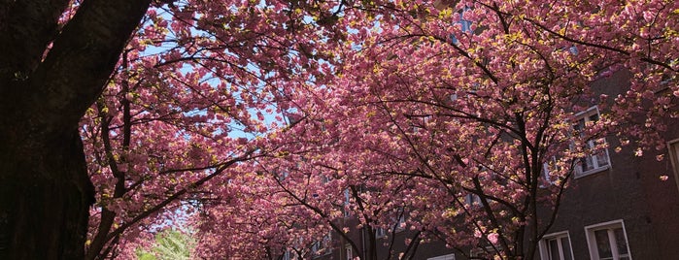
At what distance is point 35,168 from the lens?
3.83m

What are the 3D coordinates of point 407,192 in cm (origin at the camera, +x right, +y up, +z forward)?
(202, -187, 1591)

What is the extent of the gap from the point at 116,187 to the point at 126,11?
569 centimetres

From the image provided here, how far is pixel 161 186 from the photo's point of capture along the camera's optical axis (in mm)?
12141

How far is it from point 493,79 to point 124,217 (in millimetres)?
7951

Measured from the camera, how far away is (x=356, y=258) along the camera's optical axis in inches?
1040

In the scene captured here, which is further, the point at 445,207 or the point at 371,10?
the point at 445,207

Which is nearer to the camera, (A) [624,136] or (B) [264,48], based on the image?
(B) [264,48]

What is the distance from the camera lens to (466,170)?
1118 cm

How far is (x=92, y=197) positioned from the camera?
4445 mm

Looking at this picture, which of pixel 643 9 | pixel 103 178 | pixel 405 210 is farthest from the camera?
pixel 405 210

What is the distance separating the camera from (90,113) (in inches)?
338

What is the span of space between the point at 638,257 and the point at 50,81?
13.0 m

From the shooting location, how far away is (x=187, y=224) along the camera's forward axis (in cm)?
2702

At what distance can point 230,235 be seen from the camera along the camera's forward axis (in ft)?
85.0

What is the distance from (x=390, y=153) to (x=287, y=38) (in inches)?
249

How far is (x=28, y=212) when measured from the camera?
149 inches

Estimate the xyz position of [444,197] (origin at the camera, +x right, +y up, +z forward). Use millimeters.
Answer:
(2742, -1765, 13969)

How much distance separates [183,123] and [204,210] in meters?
3.86

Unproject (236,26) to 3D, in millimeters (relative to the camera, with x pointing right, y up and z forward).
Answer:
(-1396, 1402, 7242)

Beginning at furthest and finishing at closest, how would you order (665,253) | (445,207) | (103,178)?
(445,207) > (665,253) > (103,178)

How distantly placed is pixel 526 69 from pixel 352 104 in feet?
11.6

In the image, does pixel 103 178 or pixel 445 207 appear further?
pixel 445 207
